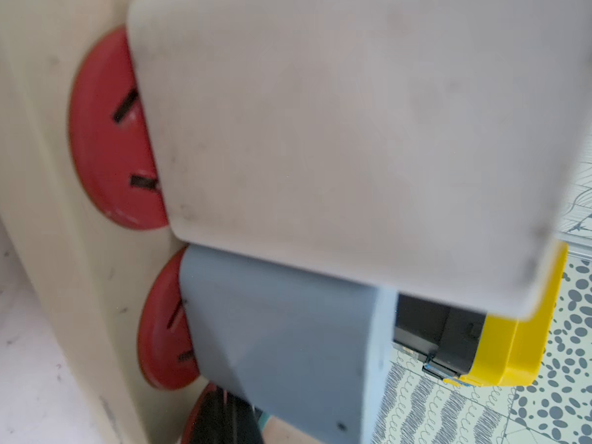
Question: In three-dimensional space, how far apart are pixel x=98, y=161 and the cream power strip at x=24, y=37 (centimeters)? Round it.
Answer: approx. 2 cm

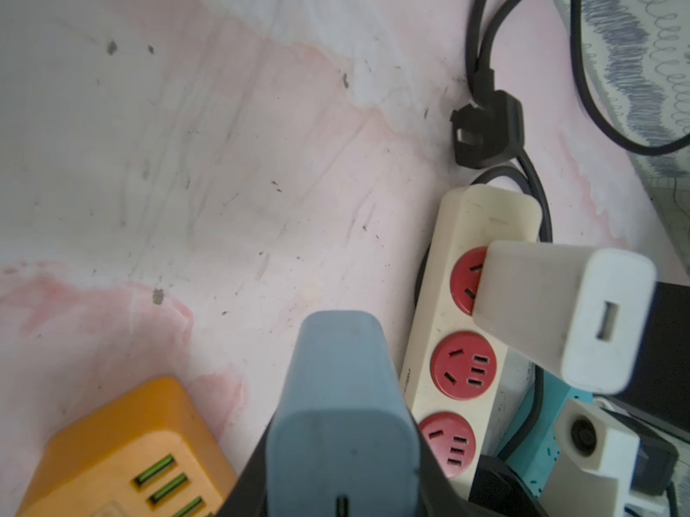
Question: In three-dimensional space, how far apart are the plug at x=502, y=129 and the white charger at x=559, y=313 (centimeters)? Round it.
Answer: approx. 10 cm

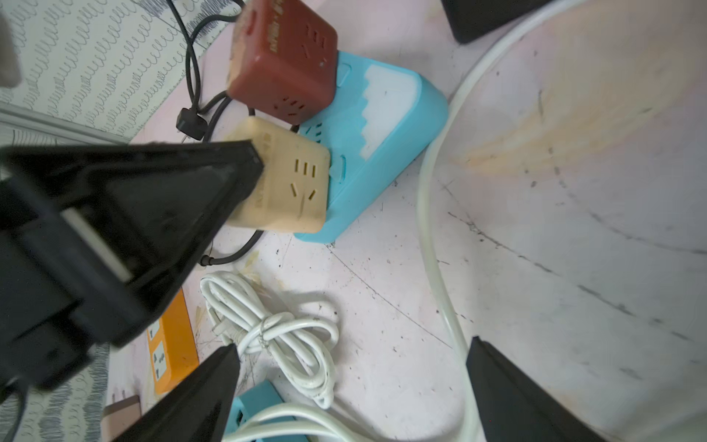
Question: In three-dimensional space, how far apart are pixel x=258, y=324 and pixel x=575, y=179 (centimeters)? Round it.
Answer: approx. 23 cm

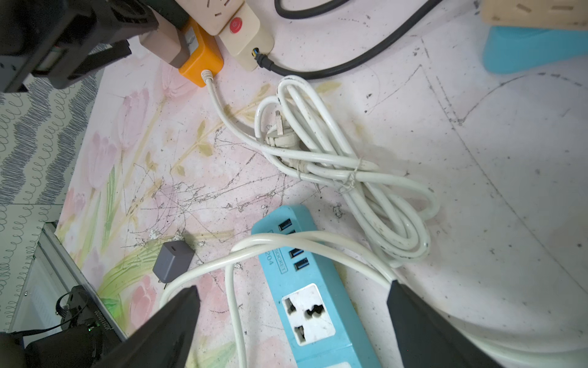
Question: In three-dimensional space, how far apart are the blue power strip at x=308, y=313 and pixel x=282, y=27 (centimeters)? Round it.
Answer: approx. 27 cm

